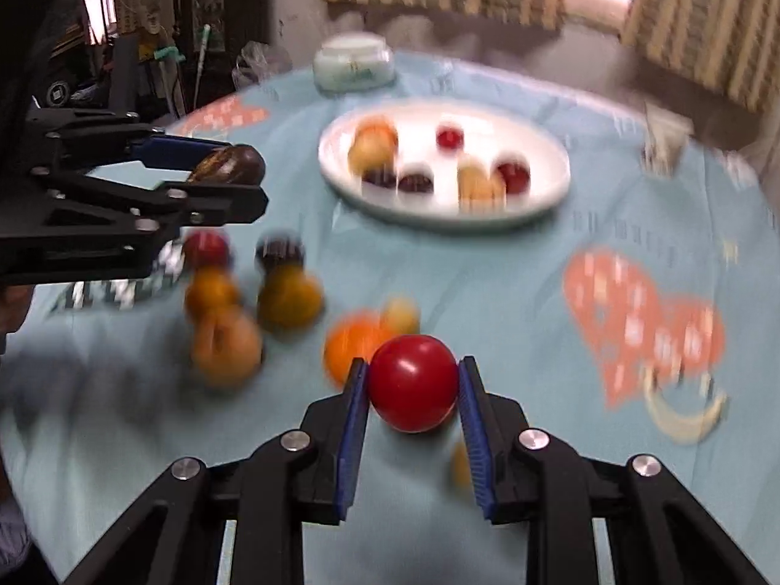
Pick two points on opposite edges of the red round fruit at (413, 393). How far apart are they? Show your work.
True size ≈ 3.1 cm
Edge pixels: (413, 334), (413, 432)
Apparent size = 432 − 334 = 98 px
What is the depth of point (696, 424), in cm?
18.8
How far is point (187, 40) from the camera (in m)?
1.41
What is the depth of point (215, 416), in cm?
18.6
